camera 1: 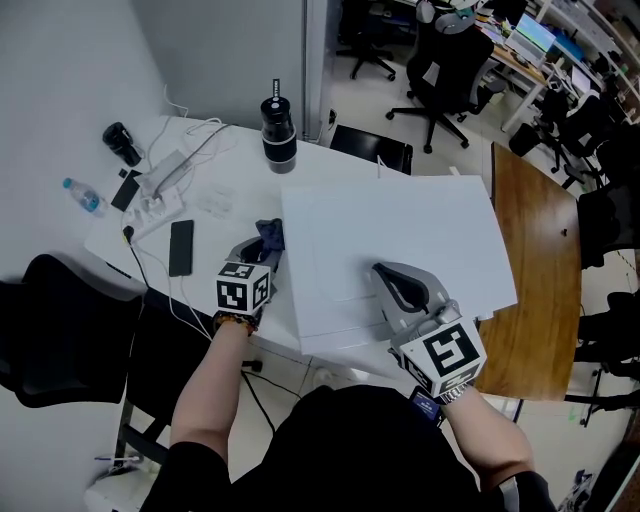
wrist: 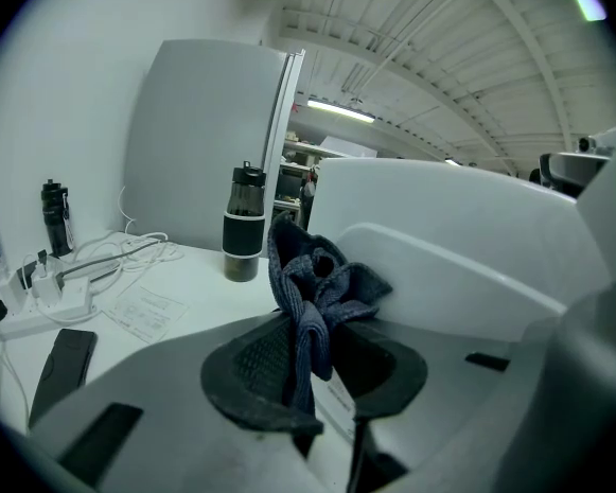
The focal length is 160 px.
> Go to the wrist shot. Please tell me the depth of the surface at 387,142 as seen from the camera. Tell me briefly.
About 311.3cm.
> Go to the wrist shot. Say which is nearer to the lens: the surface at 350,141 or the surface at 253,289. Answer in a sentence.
The nearer one is the surface at 253,289.
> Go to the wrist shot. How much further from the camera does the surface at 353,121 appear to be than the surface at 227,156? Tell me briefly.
Roughly 247.4cm farther from the camera.
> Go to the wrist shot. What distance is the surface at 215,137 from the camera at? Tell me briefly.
Depth: 40.0cm.
